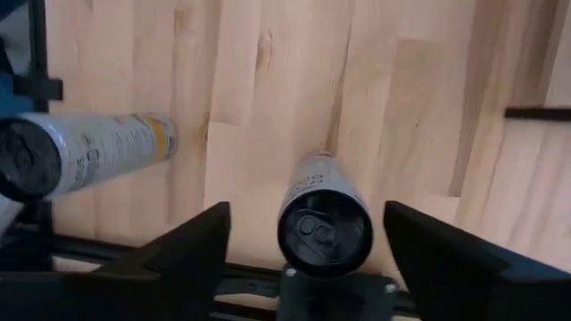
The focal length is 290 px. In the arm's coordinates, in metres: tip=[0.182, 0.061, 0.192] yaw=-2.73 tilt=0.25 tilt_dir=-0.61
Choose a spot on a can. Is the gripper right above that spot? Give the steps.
Can: at (66, 152)
Going straight down, the gripper lands at: (317, 178)
Gap right in the picture ≈ -0.154 m
Gap up in the picture ≈ 0.014 m
Picture right, in the arm's axes = (cos(yaw), sin(yaw)) = (cos(-2.73), sin(-2.73)) = (-0.916, -0.400)
Picture up, in the arm's axes = (-sin(yaw), cos(yaw)) = (0.400, -0.916)
Move = gap right * picture right + gap up * picture up = -0.154 * (-0.916, -0.400) + 0.014 * (0.400, -0.916) = (0.147, 0.049) m
Goal = tip + move = (0.182, 0.061) + (0.147, 0.049) = (0.329, 0.110) m
Distance to move = sqrt(0.147^2 + 0.049^2) = 0.155 m
Lined up (within 0.02 m)? 0.155 >= 0.02, so no
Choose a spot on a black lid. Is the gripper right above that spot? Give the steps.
Black lid: at (30, 160)
Going straight down, the gripper lands at: (317, 178)
Gap right in the picture ≈ -0.174 m
Gap up in the picture ≈ 0.009 m
Picture right, in the arm's axes = (cos(yaw), sin(yaw)) = (cos(-2.73), sin(-2.73)) = (-0.916, -0.400)
Picture up, in the arm's axes = (-sin(yaw), cos(yaw)) = (0.400, -0.916)
Move = gap right * picture right + gap up * picture up = -0.174 * (-0.916, -0.400) + 0.009 * (0.400, -0.916) = (0.163, 0.061) m
Goal = tip + move = (0.182, 0.061) + (0.163, 0.061) = (0.345, 0.122) m
Distance to move = sqrt(0.163^2 + 0.061^2) = 0.174 m
Lined up (within 0.02 m)? 0.174 >= 0.02, so no
